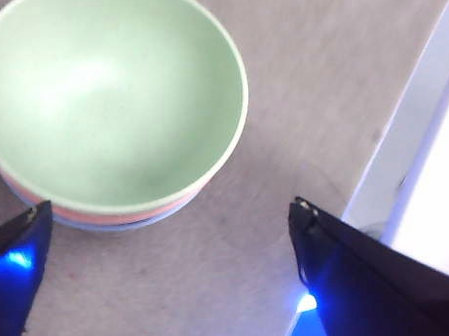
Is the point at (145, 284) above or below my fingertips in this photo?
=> below
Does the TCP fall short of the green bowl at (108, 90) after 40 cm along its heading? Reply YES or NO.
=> NO
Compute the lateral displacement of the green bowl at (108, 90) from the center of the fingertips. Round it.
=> 5 cm left
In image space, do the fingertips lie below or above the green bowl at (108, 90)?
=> below
